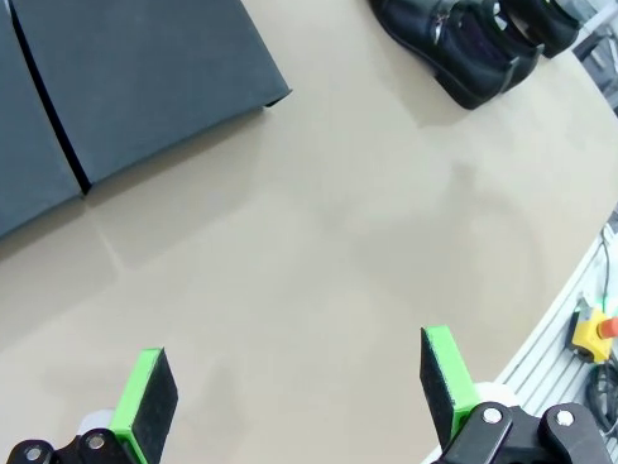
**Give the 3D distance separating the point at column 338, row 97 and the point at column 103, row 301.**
0.353 m

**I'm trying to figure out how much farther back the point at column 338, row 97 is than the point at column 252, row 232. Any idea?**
0.093 m

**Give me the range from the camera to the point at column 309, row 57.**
0.545 m

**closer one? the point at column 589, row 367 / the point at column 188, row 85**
the point at column 188, row 85

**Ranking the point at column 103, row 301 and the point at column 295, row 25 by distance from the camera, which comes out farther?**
the point at column 295, row 25

